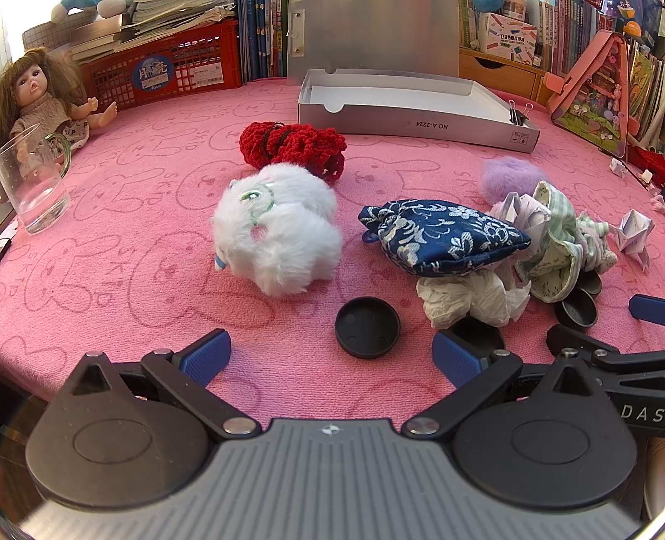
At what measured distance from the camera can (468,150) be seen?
31.0 centimetres

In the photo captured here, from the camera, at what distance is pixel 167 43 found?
1.392ft

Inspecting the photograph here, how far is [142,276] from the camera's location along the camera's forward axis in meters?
0.18

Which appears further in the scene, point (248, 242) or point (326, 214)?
point (326, 214)

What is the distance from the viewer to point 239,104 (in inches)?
16.50

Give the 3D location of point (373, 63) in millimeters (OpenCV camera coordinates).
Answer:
(75, -361, 482)

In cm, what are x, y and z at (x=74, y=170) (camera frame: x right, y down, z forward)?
(-36.2, -12.8, 30.9)

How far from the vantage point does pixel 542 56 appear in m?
0.44

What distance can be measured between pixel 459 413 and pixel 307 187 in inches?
6.08

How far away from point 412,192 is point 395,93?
30.0 cm

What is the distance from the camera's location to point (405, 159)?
0.28 meters

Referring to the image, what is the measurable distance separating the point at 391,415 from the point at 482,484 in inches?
3.70

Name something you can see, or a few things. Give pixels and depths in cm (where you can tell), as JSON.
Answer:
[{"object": "red crate", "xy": [166, 71], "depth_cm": 46.8}, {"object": "doll", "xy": [40, 104]}, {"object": "white fluffy toy", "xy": [277, 227], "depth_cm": 15.7}, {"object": "open grey box", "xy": [416, 112], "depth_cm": 29.9}, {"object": "clear glass mug", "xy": [33, 183]}, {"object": "blue flowered pouch", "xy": [445, 237], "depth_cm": 13.2}]

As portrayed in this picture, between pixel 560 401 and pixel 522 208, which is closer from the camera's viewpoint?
pixel 560 401

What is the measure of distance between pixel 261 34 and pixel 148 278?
0.51 metres

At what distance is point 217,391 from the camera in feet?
0.44

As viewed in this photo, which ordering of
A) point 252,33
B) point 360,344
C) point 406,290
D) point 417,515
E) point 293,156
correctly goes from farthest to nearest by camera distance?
point 252,33 → point 293,156 → point 406,290 → point 360,344 → point 417,515

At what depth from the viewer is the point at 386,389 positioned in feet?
0.45
